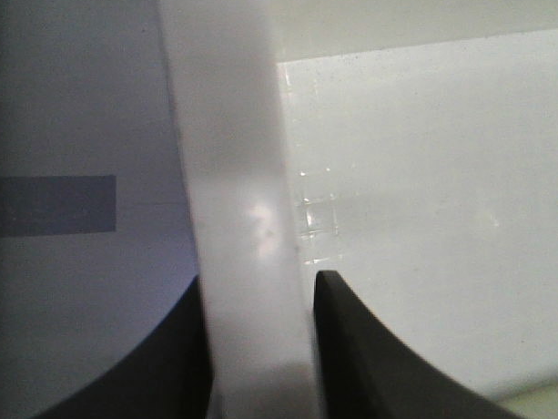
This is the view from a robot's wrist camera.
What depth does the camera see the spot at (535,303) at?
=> ~31.5 centimeters
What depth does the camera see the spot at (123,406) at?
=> ~6.4 centimeters
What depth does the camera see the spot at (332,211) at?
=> ~27.5 centimeters
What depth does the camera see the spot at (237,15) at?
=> ~7.6 centimeters
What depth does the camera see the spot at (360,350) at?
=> ~8.3 centimeters
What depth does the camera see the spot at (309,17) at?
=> ~19.8 centimeters
